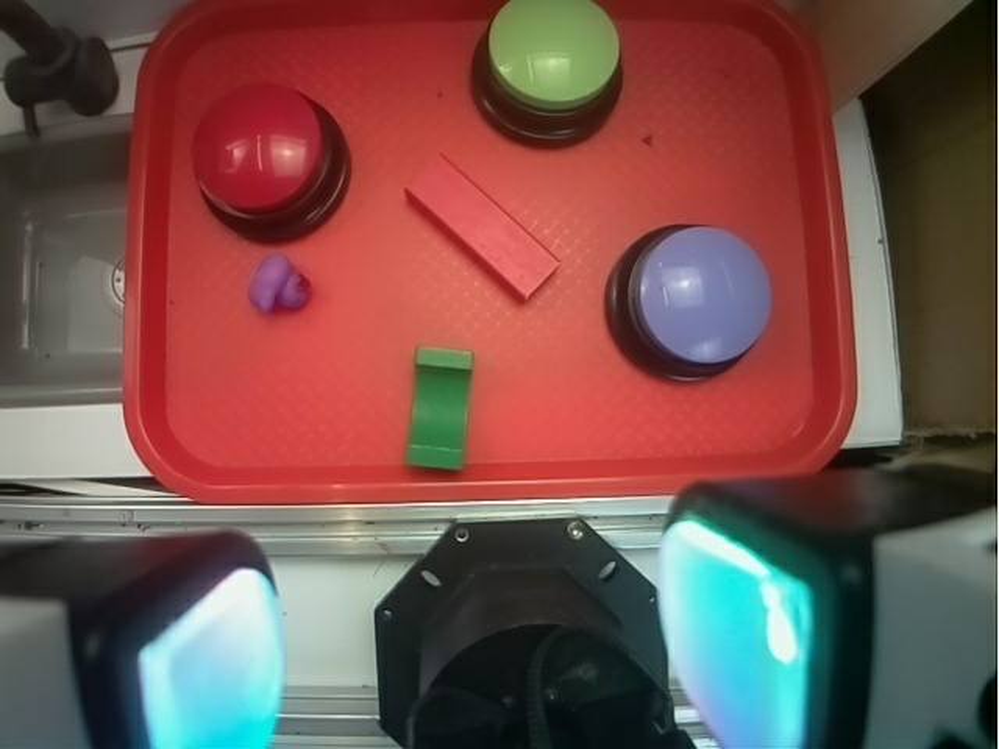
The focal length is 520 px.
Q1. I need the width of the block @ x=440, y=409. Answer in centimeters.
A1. Roughly 3.0 centimeters.

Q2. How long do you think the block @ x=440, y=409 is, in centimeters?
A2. Roughly 6.1 centimeters.

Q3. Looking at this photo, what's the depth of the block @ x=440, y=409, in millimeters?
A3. Roughly 274 millimeters.

